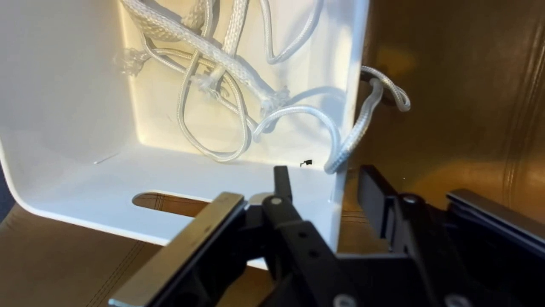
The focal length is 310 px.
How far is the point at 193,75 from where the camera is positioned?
360 millimetres

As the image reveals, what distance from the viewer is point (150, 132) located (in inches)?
15.57

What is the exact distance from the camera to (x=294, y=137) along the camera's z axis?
35.9cm

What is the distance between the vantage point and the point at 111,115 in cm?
36.1

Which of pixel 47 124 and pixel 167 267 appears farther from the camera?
pixel 47 124

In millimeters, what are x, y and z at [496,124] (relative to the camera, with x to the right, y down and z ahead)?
(237, -31, 330)

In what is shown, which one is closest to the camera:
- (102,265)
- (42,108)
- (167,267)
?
(167,267)

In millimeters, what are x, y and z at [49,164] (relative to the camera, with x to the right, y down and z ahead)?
(-213, 11, 300)

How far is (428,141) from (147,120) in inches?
13.08

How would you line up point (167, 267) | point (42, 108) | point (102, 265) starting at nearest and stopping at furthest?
point (167, 267)
point (42, 108)
point (102, 265)

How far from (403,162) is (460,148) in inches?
2.40

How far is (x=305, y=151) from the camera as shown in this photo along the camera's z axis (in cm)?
36.2

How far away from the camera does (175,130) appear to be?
0.388m

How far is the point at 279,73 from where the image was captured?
34.2 cm

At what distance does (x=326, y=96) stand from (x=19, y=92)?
287 millimetres

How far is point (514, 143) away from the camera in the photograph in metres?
0.334

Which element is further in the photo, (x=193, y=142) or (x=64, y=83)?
(x=193, y=142)

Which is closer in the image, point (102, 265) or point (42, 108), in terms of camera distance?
point (42, 108)

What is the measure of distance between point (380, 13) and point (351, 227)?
0.748 feet

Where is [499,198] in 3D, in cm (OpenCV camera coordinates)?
(25.7, 5.0, 35.3)

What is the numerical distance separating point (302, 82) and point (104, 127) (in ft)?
0.750

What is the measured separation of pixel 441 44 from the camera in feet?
1.031

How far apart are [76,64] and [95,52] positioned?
0.027 metres
